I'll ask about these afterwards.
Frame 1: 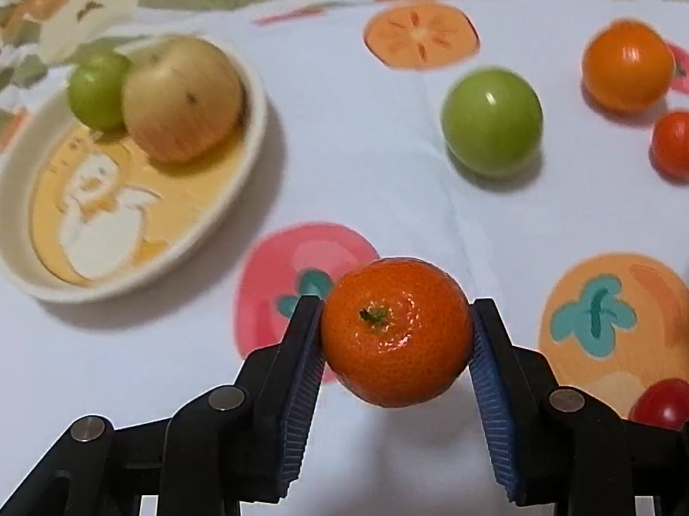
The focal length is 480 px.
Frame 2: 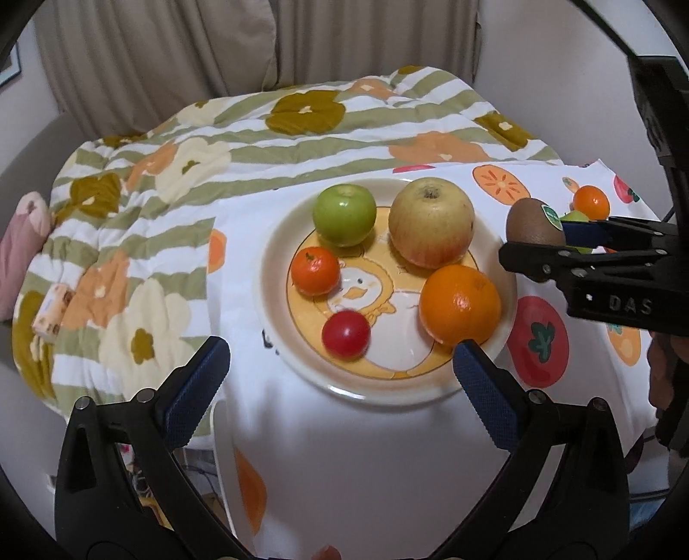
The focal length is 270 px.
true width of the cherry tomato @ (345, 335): 0.031 m
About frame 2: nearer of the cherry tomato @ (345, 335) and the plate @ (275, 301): the cherry tomato
